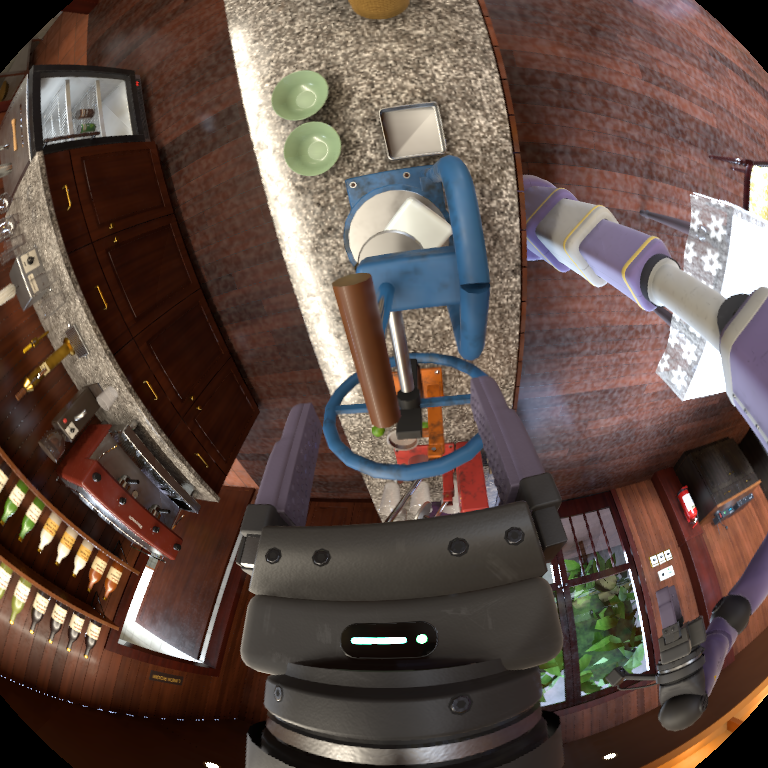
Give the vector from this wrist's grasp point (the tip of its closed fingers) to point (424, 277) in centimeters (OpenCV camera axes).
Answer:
(3.0, -9.9, 10.9)

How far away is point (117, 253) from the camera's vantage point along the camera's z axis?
35.92 inches

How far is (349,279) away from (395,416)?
0.279 ft

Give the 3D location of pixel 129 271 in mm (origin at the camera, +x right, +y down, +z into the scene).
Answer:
(-1244, -550, 1004)

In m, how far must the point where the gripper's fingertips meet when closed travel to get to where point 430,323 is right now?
0.629

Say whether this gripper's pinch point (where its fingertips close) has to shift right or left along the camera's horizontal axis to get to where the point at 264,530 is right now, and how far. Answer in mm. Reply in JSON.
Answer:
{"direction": "left", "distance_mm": 35}

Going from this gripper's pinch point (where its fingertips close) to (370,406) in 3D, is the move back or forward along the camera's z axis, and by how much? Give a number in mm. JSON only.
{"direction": "forward", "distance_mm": 43}

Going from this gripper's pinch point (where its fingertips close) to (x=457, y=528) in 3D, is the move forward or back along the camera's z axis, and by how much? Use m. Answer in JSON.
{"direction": "back", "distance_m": 0.069}

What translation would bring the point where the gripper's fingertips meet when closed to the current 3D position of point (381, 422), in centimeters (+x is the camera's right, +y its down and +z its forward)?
(-0.5, 1.4, 4.8)

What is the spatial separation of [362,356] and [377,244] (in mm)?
206

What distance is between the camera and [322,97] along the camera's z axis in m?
0.392

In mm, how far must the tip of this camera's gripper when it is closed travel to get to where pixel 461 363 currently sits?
278

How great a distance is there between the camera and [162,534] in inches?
44.65

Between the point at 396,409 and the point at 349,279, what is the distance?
8.2 centimetres

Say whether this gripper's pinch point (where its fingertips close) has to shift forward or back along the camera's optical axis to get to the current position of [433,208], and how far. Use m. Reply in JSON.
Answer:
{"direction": "forward", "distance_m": 0.287}

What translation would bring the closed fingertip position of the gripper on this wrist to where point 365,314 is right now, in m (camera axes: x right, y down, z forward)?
(-0.012, -0.042, 0.007)

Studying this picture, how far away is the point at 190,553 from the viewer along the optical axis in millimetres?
2416

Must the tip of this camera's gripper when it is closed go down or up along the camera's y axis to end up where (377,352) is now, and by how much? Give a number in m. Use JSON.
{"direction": "up", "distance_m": 0.025}

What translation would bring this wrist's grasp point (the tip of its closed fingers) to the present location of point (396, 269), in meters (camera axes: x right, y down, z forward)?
(0.007, -0.105, 0.106)

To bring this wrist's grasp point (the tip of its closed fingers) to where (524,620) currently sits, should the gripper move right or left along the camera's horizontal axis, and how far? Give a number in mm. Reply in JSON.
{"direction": "right", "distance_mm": 23}
